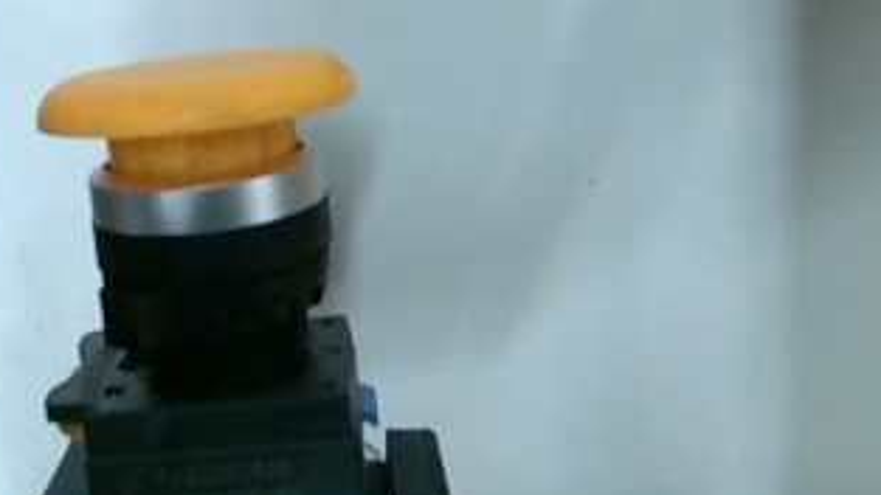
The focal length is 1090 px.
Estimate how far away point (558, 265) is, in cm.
20.0
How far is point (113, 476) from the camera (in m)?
0.126
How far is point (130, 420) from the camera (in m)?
0.126
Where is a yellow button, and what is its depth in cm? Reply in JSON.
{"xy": [184, 119], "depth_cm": 12.6}
